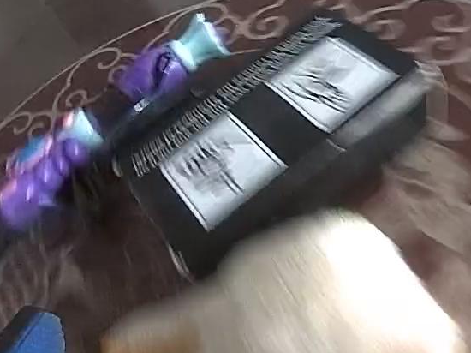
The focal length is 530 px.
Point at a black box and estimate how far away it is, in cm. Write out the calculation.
Location: (312, 119)
Edge pixels: (156, 224), (404, 54)
Span in pixels = sqrt((404 - 156)^2 + (224 - 54)^2) = 301 px
Real span: about 10.2 cm
Distance = focal length * real span / span in pixels = 530 * 10.2 / 301 = 18.0 cm
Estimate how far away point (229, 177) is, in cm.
16.7
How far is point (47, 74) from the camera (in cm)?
30.9
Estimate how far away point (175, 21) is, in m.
0.296
